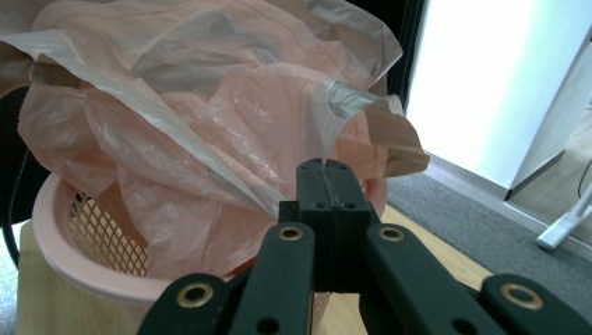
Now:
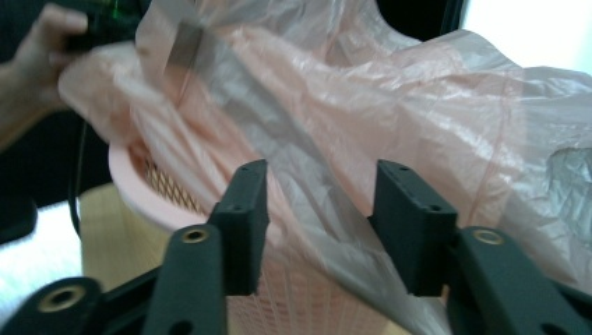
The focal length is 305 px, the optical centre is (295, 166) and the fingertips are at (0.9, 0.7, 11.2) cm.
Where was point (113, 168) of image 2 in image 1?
[35, 218]
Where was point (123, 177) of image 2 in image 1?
[43, 232]
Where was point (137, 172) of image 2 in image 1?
[57, 223]
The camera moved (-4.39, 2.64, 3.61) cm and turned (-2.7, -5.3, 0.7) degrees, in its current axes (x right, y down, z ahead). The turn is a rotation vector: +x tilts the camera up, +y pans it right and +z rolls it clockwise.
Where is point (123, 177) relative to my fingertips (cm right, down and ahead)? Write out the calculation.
Same point in image 1: (43, 232)
Lens distortion: small
Corrected for the turn = (43, 232) rotated by (2.7, 5.3, -0.7) degrees = (90, 216)
Disparity in y = 216 - 177 = 39 px
Pixels from centre = 216 - 166 = 50 px
Depth = (focal length × move down - pixels from centre × move ahead) / disparity = (305 × 2.64 - 50 × 3.61) / 39 = (805.2 - 180.5) / 39 = 624.7 / 39 = 16.0 cm
Right of the camera = (x - centre x) × depth / focal length = (123 - 295) × 16.0 / 305 = -9.0 cm
Down from the camera = (y - centre y) × depth / focal length = (177 - 166) × 16.0 / 305 = 0.6 cm
From the fingertips = (right, down, depth) - fingertips = (-9.0, 0.6, 16.0) - (0.9, 0.7, 11.2) = (-9.9, -0.1, 4.8) cm
Between the fingers? no
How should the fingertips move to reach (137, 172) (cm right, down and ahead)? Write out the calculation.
Same point in image 1: (57, 223)
Lens distortion: small
Corrected for the turn = (57, 223) rotated by (2.7, 5.3, -0.7) degrees = (102, 208)
Disparity in y = 208 - 172 = 36 px
Pixels from centre = 208 - 166 = 42 px
Depth = (focal length × move down - pixels from centre × move ahead) / disparity = (305 × 2.64 - 42 × 3.61) / 36 = (805.2 - 151.62) / 36 = 653.58 / 36 = 18.2 cm
Right of the camera = (x - centre x) × depth / focal length = (137 - 295) × 18.2 / 305 = -9.4 cm
Down from the camera = (y - centre y) × depth / focal length = (172 - 166) × 18.2 / 305 = 0.4 cm
From the fingertips = (right, down, depth) - fingertips = (-9.4, 0.4, 18.2) - (0.9, 0.7, 11.2) = (-10.3, -0.3, 7.0) cm
Between the fingers? no
